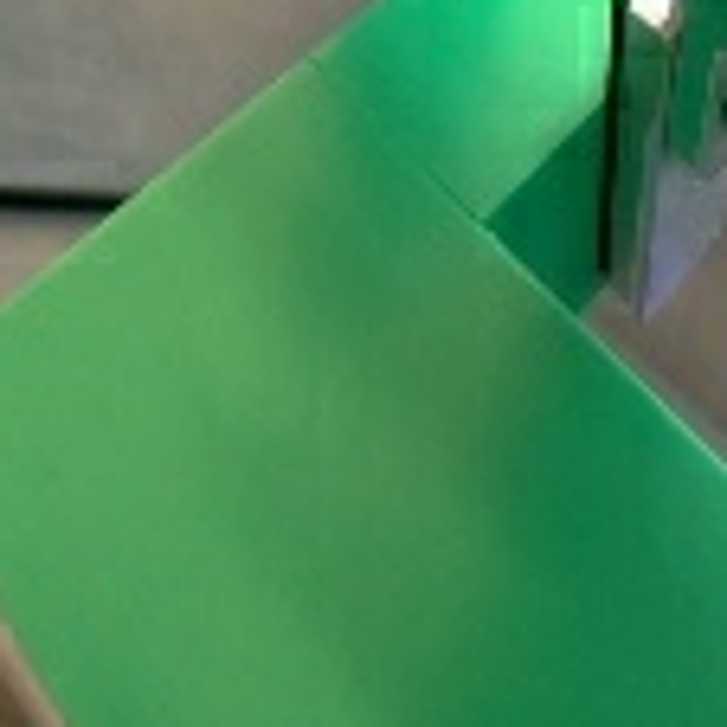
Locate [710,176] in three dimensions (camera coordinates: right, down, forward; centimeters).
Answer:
(4.3, -1.7, 12.0)

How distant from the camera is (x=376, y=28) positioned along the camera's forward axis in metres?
0.127

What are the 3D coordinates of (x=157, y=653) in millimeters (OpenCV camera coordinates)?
(-18, 20, 95)

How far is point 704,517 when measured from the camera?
3.66 inches

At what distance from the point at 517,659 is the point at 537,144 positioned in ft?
0.157

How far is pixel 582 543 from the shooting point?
0.093 m

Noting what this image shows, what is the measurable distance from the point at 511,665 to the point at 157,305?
0.158 ft

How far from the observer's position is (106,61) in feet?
1.321

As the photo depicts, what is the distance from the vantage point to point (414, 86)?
4.81 inches

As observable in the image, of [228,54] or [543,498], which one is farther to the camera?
[228,54]

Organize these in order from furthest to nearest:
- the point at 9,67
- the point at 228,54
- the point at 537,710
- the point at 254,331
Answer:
the point at 228,54 → the point at 9,67 → the point at 254,331 → the point at 537,710

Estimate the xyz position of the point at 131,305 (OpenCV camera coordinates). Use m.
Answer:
(-0.024, -0.005, 0.111)

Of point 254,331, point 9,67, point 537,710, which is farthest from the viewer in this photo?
point 9,67

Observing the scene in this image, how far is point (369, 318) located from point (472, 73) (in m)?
0.030

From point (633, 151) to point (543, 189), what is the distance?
0.039ft

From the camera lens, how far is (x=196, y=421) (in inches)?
4.11

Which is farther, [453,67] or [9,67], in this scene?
[9,67]

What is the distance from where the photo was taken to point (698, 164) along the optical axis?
0.116 meters

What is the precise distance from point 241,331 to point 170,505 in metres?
0.016

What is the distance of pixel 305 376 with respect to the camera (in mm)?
105

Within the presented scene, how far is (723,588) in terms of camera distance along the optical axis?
90mm
